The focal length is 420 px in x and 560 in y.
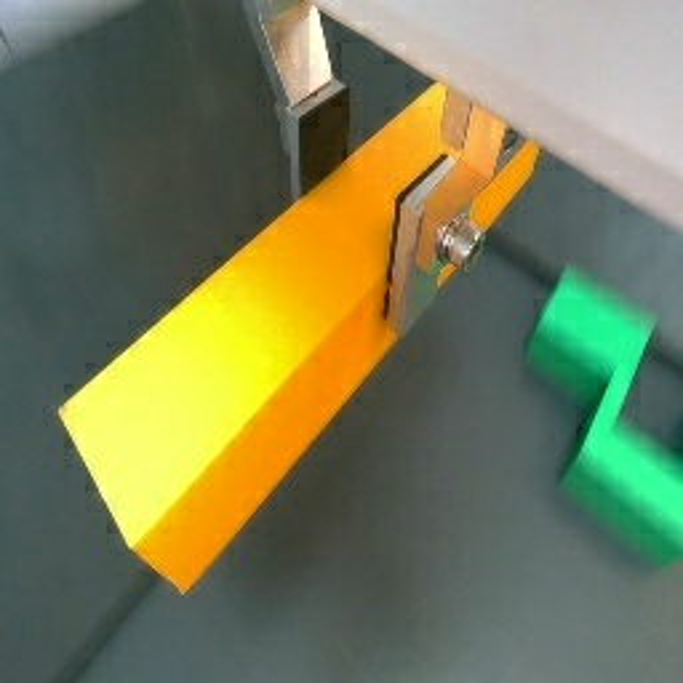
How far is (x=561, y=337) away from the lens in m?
0.275

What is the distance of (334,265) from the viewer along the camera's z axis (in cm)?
14.0

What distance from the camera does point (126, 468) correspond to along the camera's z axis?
0.354ft

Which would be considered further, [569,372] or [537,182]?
[537,182]

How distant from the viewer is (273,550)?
24.8 cm

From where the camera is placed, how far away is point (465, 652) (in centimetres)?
22.0

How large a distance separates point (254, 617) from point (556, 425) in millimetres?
212

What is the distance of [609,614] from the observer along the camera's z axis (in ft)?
0.740

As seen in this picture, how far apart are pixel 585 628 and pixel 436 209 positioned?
8.15 inches

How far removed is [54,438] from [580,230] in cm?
36.2

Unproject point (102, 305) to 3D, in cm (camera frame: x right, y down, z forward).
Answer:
(-12.4, -1.6, 22.4)

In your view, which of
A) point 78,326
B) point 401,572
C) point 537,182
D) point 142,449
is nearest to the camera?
point 142,449

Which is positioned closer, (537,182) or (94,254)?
(94,254)

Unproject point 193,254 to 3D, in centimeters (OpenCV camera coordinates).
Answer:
(-8.3, -4.0, 24.9)

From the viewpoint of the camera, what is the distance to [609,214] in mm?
304

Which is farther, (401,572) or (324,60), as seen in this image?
(401,572)

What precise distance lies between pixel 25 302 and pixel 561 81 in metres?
0.238

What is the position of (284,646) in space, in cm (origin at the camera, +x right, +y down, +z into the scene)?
(-2.7, 12.3, 22.4)

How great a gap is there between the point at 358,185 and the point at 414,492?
159mm

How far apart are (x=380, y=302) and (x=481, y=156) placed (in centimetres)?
4.9

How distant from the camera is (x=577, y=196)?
12.19 inches

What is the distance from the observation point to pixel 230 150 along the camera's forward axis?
260mm

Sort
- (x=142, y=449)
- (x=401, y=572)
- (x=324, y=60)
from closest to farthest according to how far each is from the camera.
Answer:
(x=142, y=449) → (x=324, y=60) → (x=401, y=572)
